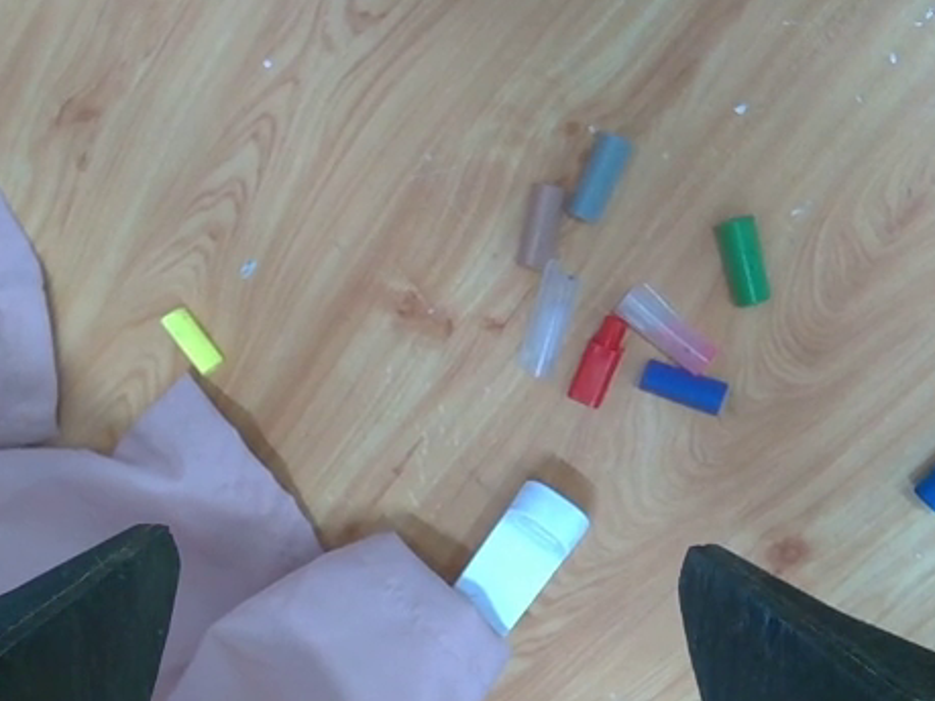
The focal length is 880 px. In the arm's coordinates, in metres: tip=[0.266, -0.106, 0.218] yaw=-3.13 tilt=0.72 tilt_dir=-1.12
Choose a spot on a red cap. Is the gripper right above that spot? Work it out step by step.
Red cap: at (599, 359)
Going straight down, the gripper lands at: (620, 376)
Gap right in the image ≈ -0.007 m
Gap up in the image ≈ 0.007 m
Image right, in the arm's axes = (cos(yaw), sin(yaw)) = (cos(-3.13), sin(-3.13)) = (-1.000, -0.012)
Image up, in the arm's axes = (-sin(yaw), cos(yaw)) = (0.012, -1.000)
Move = gap right · image right + gap up · image up = -0.007 · (-1.000, -0.012) + 0.007 · (0.012, -1.000) = (0.007, -0.007) m
New position = tip + move = (0.266, -0.106) + (0.007, -0.007) = (0.273, -0.113) m
Length of the move = √(0.007² + (-0.007)²) = 0.010 m
Lined up (within 0.02 m)? 0.010 < 0.02, so yes
